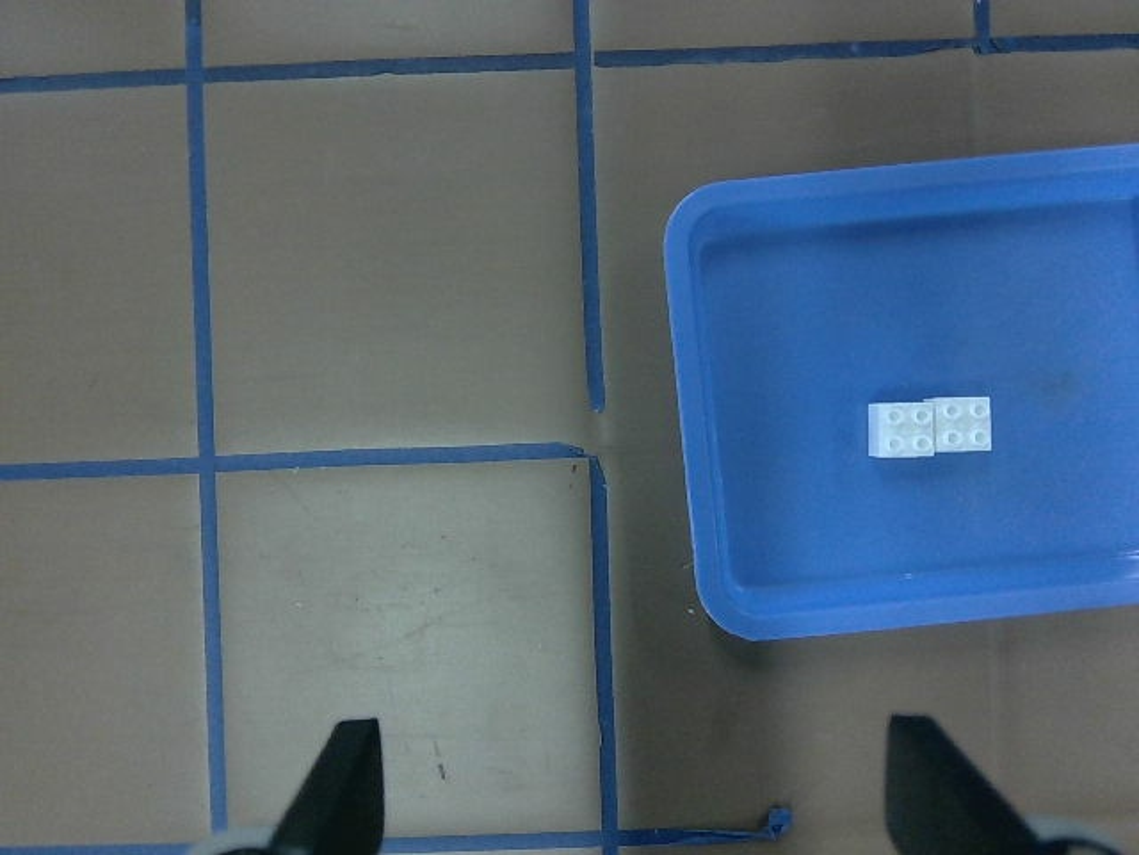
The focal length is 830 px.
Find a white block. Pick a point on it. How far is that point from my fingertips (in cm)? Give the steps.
Where the fingertips would meet: pixel (638, 727), depth ~ 16.0 cm
White block: pixel (899, 426), depth ~ 48.7 cm
Forward = object depth - fingertip depth = 48.7 - 16.0 = 32.7 cm
Right of the fingertips ~ 17.9 cm
Down from the fingertips ~ -6.0 cm
Straight-line distance = sqrt(forward**2 + right**2 + down**2) = sqrt(32.7**2 + 17.9**2 + (-6.0)**2) = 37.8 cm
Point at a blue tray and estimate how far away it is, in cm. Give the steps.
Position in the image: (832, 293)
Opposite edges: (898, 165), (939, 621)
Apparent size = sqrt((939 - 898)**2 + (621 - 165)**2) = 458 px
True size ~ 26.3 cm
Depth = focal length * true size / apparent size = 830 * 26.3 / 458 = 47.7 cm
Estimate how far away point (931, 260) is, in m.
0.506
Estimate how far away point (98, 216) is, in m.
0.514
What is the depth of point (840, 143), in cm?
50.9
